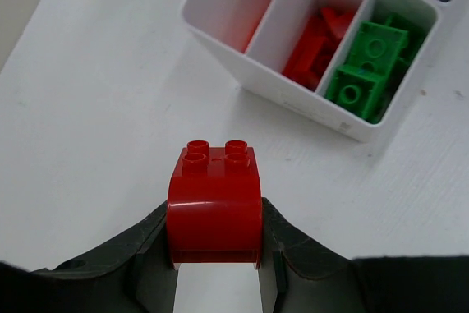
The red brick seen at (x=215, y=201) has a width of 3 centimetres.
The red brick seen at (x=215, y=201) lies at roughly 11 centimetres from the camera.
